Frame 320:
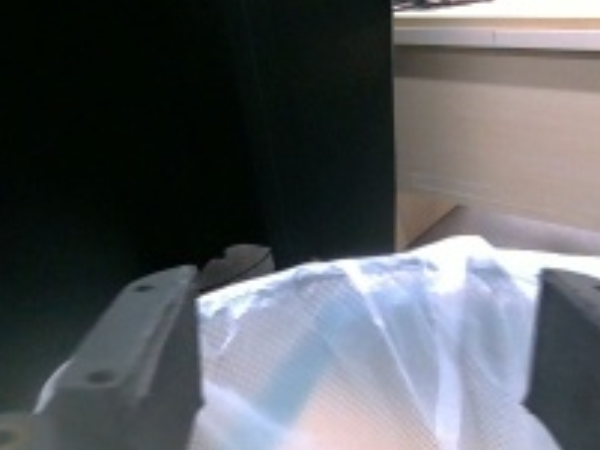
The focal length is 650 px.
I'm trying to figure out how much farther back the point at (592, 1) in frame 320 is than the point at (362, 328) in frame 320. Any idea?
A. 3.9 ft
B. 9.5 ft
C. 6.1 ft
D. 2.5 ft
A
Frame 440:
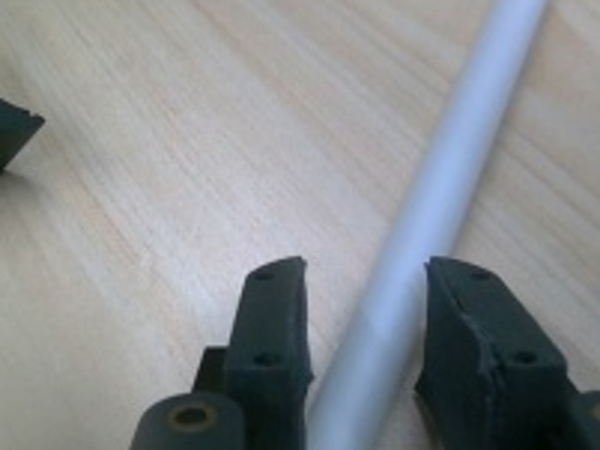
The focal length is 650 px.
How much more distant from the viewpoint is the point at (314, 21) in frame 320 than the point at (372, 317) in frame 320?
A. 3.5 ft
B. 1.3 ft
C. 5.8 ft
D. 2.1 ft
A
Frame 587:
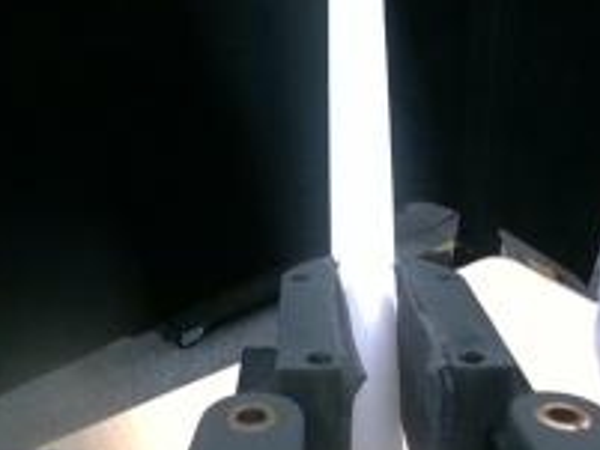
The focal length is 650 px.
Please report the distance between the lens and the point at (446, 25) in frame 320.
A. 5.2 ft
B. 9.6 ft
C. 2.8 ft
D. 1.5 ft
A
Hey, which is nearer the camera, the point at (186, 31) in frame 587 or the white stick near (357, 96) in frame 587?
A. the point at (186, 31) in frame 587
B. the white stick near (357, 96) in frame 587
B
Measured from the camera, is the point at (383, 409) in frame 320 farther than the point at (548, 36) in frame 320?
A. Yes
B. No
B
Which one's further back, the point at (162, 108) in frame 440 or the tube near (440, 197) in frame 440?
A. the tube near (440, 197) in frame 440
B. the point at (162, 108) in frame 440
B
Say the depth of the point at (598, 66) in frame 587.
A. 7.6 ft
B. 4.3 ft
B
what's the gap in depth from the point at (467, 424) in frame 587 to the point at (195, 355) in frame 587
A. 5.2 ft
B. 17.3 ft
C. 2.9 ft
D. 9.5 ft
A
